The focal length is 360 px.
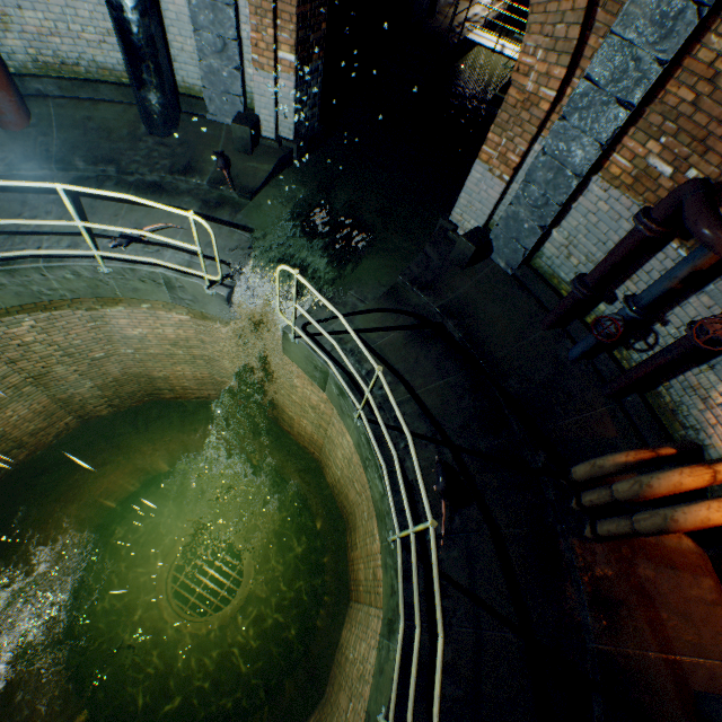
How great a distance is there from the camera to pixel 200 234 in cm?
560

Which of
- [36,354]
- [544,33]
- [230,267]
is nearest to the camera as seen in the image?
[544,33]

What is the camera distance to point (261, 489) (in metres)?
13.9

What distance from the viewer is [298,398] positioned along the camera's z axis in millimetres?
7262

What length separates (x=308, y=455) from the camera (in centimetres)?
942

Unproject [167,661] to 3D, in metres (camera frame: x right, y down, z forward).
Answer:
(-6.01, 9.34, 11.21)

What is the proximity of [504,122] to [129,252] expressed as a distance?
18.2 ft

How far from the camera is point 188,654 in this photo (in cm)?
1145

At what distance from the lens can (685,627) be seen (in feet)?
12.1

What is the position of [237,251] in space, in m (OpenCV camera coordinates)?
(-1.93, -1.72, 5.64)

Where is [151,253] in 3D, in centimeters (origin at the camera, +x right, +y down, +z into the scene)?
(-303, -156, 523)

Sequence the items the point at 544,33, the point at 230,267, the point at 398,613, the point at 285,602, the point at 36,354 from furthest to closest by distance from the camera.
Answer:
the point at 285,602, the point at 36,354, the point at 230,267, the point at 544,33, the point at 398,613

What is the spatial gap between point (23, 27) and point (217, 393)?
7007 millimetres

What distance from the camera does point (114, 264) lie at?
5016 millimetres

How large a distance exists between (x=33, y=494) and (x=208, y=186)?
8.57 metres

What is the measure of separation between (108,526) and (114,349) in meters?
8.46

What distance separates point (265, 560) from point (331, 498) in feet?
19.9

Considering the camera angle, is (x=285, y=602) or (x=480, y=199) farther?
(x=285, y=602)

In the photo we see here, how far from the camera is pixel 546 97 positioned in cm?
428

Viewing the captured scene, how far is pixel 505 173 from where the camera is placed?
5.10 m

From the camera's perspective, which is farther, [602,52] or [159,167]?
[159,167]

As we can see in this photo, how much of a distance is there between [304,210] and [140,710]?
1421cm

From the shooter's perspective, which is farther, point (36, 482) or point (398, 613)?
point (36, 482)
